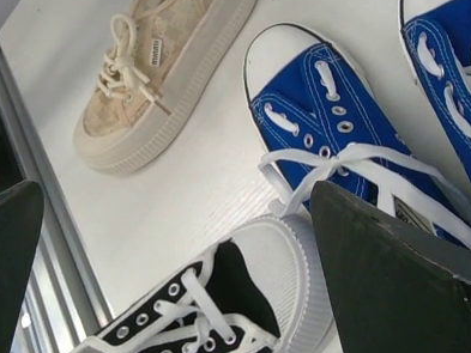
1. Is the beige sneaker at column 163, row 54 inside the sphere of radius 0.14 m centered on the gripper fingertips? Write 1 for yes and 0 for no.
0
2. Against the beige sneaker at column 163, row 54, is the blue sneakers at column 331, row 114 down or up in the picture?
down
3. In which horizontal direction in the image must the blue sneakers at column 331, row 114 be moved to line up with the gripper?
left
